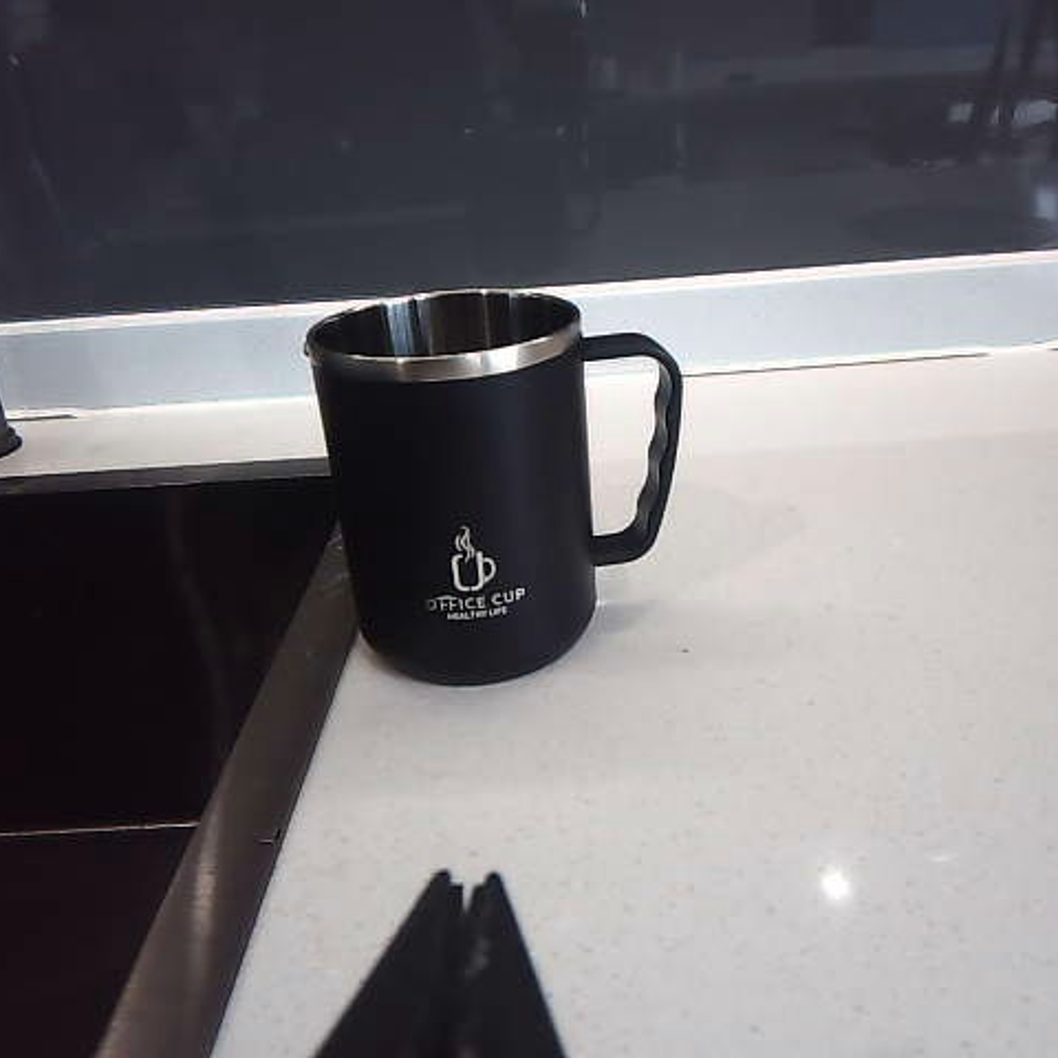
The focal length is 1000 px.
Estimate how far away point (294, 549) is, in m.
0.48
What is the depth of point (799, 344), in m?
0.61
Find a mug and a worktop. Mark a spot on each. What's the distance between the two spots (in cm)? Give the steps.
Mug: at (452, 486), depth: about 28.9 cm
Worktop: at (907, 662), depth: about 32.0 cm
Gap in the image plane: about 15.2 cm
Depth gap = 32.0 - 28.9 = 3.1 cm
Straight-line distance = sqrt(gap in the image plane^2 + depth gap^2) = sqrt(15.2^2 + 3.1^2) = 15.5 cm
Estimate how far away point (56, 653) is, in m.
0.50
